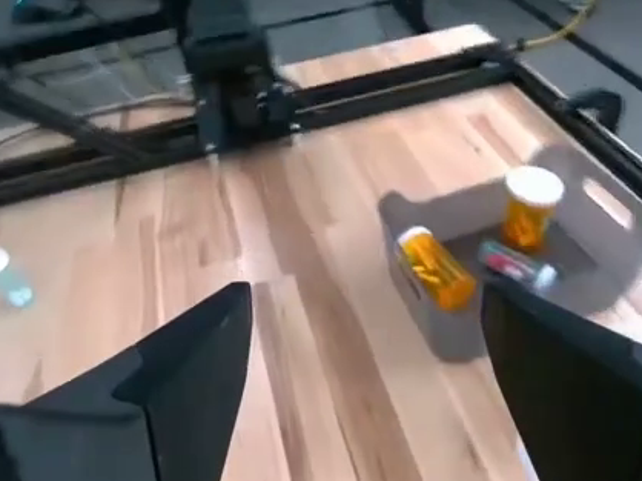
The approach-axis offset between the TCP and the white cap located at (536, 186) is 325 millimetres.
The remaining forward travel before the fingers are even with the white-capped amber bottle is 273 millimetres.
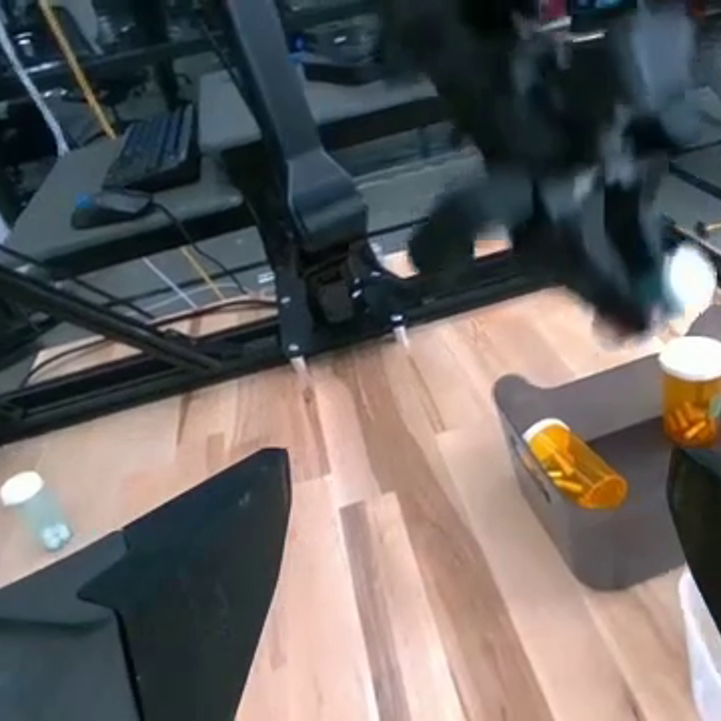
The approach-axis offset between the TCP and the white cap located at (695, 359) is 323 millimetres.
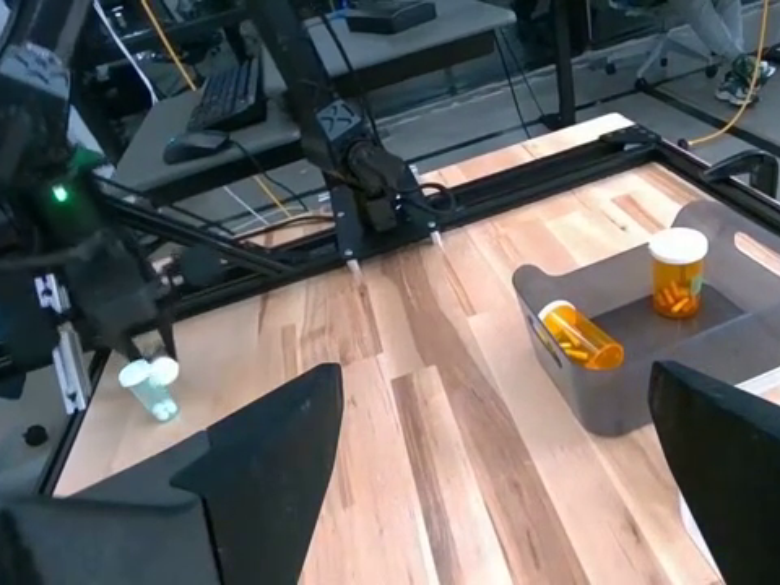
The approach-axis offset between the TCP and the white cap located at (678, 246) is 329 millimetres.
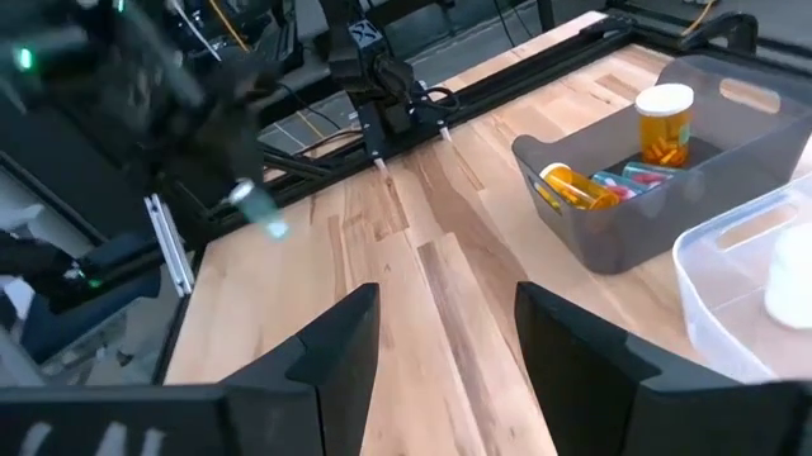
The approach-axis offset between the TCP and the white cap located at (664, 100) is 291 millimetres.
